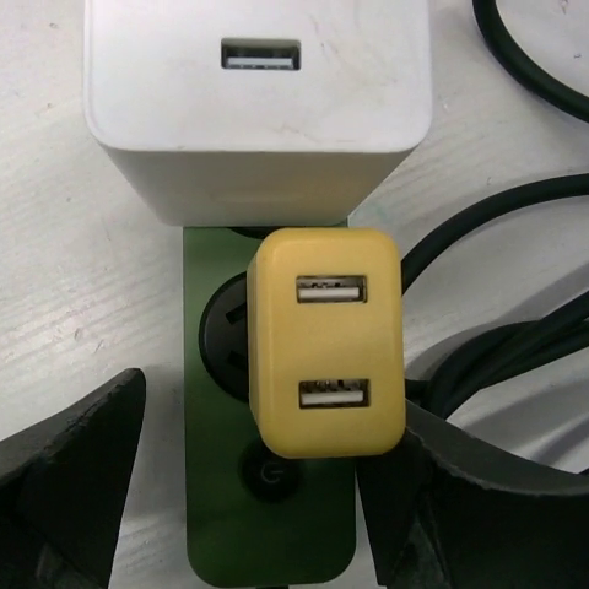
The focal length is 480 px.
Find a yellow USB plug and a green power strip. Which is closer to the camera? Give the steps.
Yellow USB plug: pixel (328, 344), depth ≈ 8.1 cm
Green power strip: pixel (265, 540), depth ≈ 12.2 cm
Comparison: 8.1 < 12.2
Closer: yellow USB plug
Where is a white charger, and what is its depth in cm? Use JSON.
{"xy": [259, 92], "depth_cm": 7.3}
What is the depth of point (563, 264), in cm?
16.4
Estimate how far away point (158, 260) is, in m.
0.15
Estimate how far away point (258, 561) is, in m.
0.12
